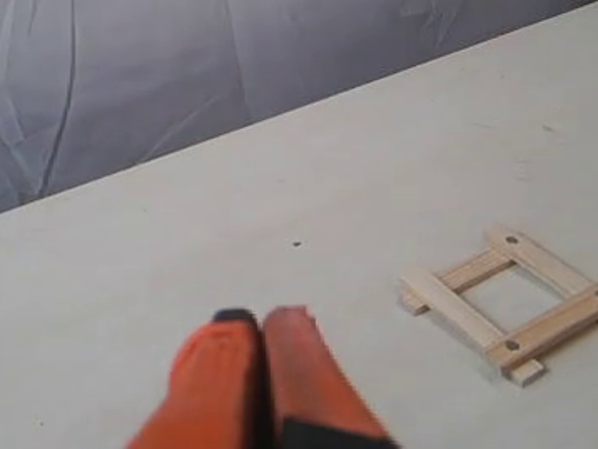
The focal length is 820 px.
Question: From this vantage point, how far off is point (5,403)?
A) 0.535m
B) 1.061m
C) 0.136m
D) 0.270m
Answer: A

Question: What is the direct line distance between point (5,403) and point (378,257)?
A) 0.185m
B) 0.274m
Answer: B

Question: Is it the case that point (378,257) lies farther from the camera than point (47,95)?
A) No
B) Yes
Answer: A

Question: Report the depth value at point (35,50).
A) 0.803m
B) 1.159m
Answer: A

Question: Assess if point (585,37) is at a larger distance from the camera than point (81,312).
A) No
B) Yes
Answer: B

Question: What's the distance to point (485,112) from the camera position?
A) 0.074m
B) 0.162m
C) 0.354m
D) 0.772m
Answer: D

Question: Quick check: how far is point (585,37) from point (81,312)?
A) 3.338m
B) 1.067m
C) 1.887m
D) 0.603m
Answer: D

